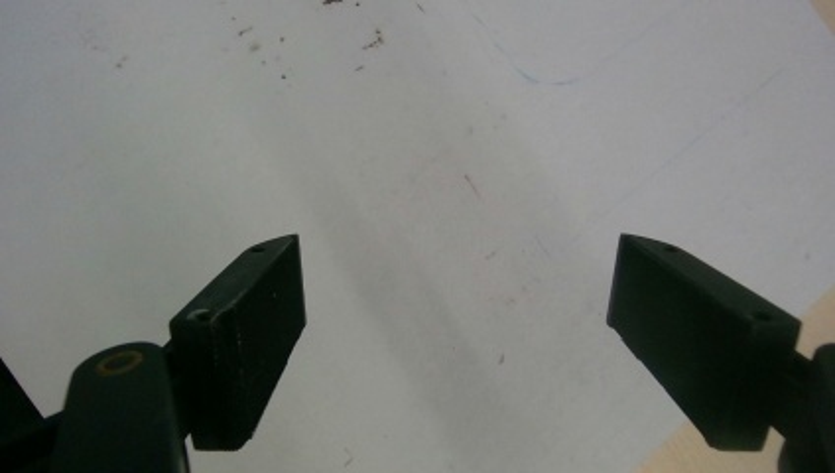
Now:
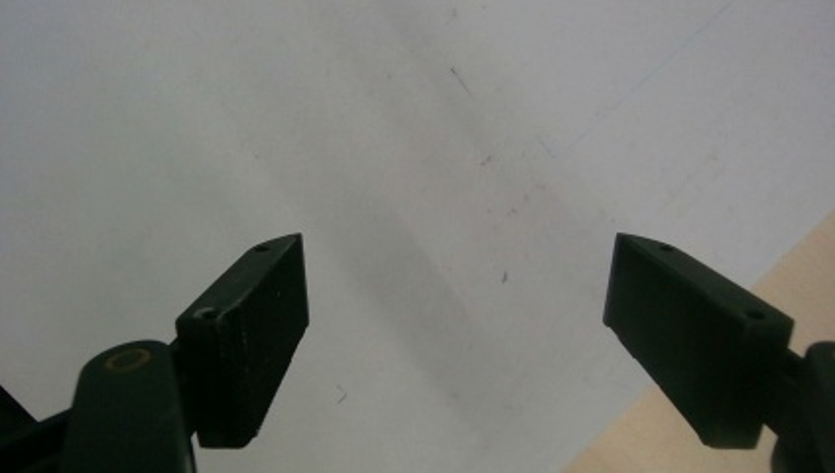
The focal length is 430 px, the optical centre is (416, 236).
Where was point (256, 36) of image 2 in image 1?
[305, 140]
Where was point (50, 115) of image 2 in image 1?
[129, 193]
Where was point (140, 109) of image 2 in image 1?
[203, 193]
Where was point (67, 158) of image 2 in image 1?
[137, 230]
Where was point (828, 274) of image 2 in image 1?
hidden
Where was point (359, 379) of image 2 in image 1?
[364, 444]
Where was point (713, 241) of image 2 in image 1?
hidden
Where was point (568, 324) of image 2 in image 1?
[555, 406]
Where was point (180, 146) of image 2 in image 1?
[231, 226]
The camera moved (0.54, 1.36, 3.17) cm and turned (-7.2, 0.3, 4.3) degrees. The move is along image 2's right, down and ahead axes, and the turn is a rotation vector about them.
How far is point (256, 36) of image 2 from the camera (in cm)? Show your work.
Same point in image 1: (305, 140)
Lens distortion: small
With the camera's turn undone = (305, 140) rotated by (7.2, -0.3, -4.3) degrees = (289, 90)
Shift in y = 90 - 36 = 54 px
Pixels from centre = 90 - 236 = -146 px
Depth = (focal length × move down - pixels from centre × move ahead) / shift = (430 × 1.36 - (-146) × 3.17) / 54 = (584.8 - (-462.82)) / 54 = 1047.62 / 54 = 19.4 cm
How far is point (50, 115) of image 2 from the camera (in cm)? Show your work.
Same point in image 1: (129, 193)
Lens distortion: small
With the camera's turn undone = (129, 193) rotated by (7.2, -0.3, -4.3) degrees = (116, 160)
Shift in x = 116 - 50 = 66 px
Pixels from centre = 116 - 416 = -300 px
Depth = (focal length × move right - pixels from centre × move ahead) / shift = (430 × 0.54 - (-300) × 3.17) / 66 = (232.2 - (-951)) / 66 = 1183.2 / 66 = 17.9 cm
